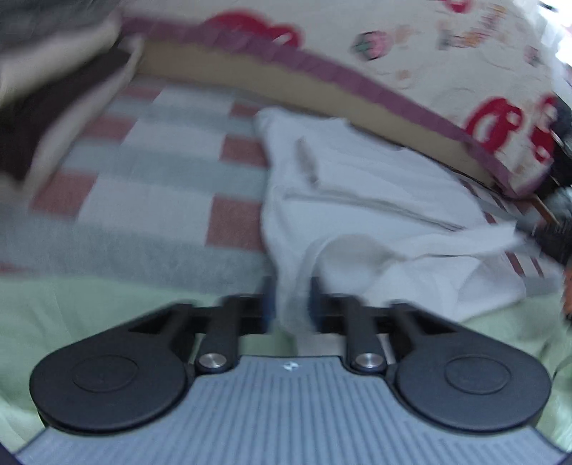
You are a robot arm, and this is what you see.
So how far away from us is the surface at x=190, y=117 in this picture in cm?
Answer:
37.2 cm
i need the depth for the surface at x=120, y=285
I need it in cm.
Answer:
16.2 cm
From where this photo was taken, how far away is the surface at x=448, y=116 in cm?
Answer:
54.9 cm
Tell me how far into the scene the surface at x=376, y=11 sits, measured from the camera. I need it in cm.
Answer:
37.5 cm
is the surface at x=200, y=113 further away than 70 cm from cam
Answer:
No
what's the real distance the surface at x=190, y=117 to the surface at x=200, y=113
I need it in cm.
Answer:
2.5 cm
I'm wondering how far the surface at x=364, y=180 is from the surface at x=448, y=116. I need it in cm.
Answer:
40.5 cm
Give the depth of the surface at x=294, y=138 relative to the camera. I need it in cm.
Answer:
38.1 cm
